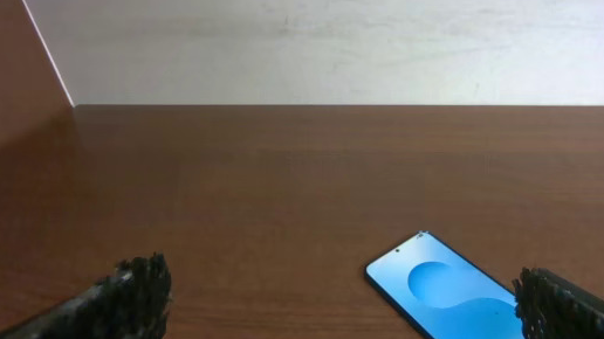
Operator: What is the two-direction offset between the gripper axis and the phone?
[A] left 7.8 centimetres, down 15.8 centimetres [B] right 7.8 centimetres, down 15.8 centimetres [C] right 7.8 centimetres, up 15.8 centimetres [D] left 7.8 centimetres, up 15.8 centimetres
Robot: [B]
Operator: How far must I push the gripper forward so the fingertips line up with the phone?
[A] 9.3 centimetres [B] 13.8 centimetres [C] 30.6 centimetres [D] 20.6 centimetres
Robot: [B]
